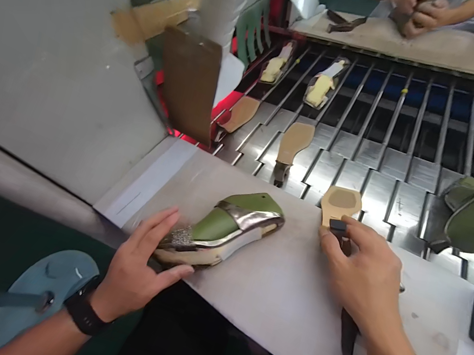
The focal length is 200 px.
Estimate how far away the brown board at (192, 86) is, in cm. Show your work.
Endpoints: (196, 33), (183, 133)
Real size ≈ 21.3 cm
Size in the image = √((196 - 183)² + (133 - 33)²) = 101 px
Depth = focal length × real size / size in the image = 200 × 21.3 / 101 = 42.2 cm
